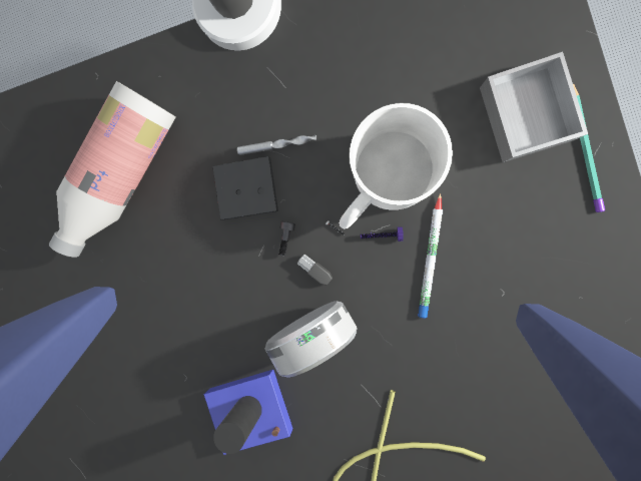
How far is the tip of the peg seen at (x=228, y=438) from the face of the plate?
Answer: 6cm
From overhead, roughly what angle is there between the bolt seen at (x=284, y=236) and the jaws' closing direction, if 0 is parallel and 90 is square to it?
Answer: 81°
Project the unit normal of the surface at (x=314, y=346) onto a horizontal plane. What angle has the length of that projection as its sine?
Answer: 13°
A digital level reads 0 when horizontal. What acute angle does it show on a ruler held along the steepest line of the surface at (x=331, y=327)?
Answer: 42°
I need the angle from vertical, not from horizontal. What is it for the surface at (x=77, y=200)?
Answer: 77°
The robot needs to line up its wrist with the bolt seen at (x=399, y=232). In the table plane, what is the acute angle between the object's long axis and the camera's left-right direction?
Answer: 4°
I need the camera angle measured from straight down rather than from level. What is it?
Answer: 7°
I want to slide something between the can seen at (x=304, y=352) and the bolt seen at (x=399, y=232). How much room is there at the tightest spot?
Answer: 7cm
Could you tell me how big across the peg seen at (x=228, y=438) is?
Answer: 3cm
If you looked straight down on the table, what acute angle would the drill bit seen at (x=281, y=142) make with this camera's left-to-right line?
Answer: 8°
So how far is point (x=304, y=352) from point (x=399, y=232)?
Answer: 15cm
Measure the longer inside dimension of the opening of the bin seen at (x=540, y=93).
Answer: 7cm
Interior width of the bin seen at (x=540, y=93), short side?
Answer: 6cm
